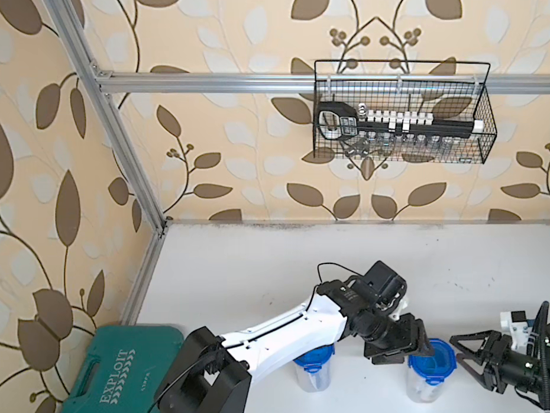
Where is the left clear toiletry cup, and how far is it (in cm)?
(312, 381), 87.6 cm
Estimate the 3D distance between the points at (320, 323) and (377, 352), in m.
0.218
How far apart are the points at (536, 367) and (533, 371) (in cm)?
1.1
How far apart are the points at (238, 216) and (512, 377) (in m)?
0.851
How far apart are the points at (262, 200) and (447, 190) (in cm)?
50.6
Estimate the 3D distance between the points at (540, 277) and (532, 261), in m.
0.050
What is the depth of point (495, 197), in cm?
118.8
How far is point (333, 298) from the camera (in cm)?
63.4
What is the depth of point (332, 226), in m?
1.239
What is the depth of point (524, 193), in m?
1.184
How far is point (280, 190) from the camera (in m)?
1.178
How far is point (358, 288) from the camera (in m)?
0.693
